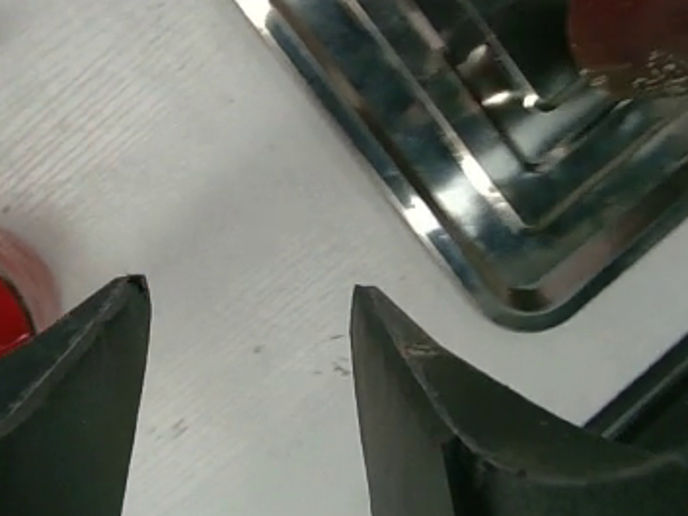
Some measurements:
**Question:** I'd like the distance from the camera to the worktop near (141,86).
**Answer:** 33.8 cm

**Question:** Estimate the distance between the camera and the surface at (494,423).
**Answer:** 8.4 cm

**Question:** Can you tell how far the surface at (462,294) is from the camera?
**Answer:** 38.4 cm

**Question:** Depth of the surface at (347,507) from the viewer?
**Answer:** 39.0 cm

